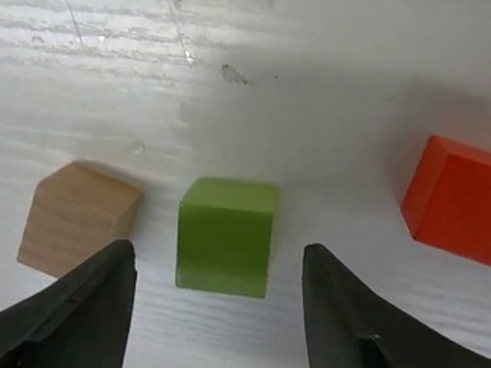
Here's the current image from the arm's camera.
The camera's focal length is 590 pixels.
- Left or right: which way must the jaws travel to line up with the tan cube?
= left
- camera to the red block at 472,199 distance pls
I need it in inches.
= 5.7
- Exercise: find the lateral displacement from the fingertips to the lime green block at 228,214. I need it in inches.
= right: 0.1
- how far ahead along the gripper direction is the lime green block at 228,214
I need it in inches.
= 0.4
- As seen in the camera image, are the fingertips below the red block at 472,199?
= yes
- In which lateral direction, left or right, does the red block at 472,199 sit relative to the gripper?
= right
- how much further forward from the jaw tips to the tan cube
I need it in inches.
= 0.6
